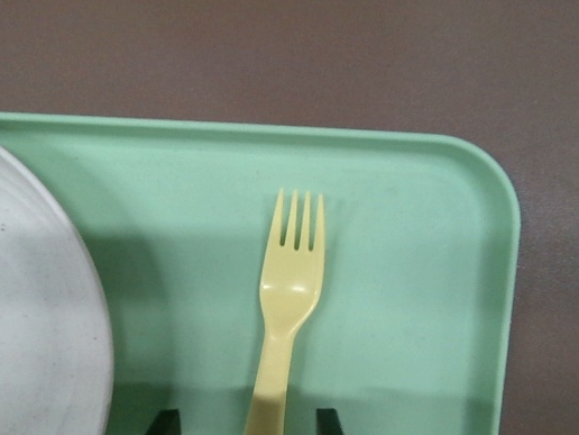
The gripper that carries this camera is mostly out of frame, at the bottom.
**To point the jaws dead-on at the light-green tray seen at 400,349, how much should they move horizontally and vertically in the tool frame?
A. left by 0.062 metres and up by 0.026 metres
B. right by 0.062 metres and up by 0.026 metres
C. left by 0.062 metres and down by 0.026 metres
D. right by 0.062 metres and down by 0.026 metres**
B. right by 0.062 metres and up by 0.026 metres

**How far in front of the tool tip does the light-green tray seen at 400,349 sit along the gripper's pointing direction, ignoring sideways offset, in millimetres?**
19 millimetres

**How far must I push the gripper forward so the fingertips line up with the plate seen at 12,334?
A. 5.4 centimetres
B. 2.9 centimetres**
B. 2.9 centimetres

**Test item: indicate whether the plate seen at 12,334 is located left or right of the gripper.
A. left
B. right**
A. left

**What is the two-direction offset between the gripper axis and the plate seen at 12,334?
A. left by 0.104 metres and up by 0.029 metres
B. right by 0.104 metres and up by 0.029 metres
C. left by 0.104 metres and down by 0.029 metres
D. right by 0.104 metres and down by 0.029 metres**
A. left by 0.104 metres and up by 0.029 metres

